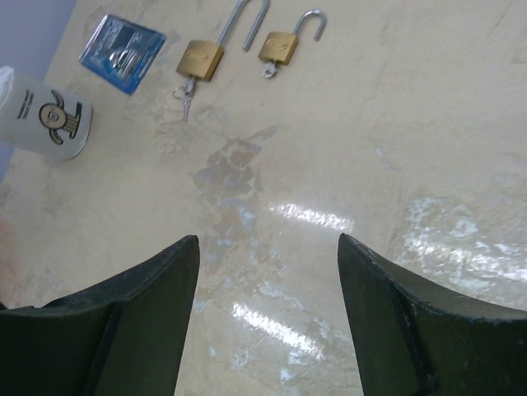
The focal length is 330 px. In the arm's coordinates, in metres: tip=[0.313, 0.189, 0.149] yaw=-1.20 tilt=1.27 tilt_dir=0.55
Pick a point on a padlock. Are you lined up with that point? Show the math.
Padlock: at (277, 51)
Going straight down, the gripper lands at: (350, 275)
Error right in the picture ≈ -0.053 m
Error up in the picture ≈ 0.235 m
Picture right, in the arm's axes = (cos(yaw), sin(yaw)) = (cos(-1.20), sin(-1.20)) = (0.362, -0.932)
Picture up, in the arm's axes = (-sin(yaw), cos(yaw)) = (0.932, 0.362)
Move = error right × picture right + error up × picture up = -0.053 × (0.362, -0.932) + 0.235 × (0.932, 0.362) = (0.200, 0.134) m
Goal = tip + move = (0.313, 0.189) + (0.200, 0.134) = (0.513, 0.323) m
Length of the move = √(0.200² + 0.134²) = 0.241 m
Lined up (within 0.02 m)? 0.241 ≥ 0.02, so no
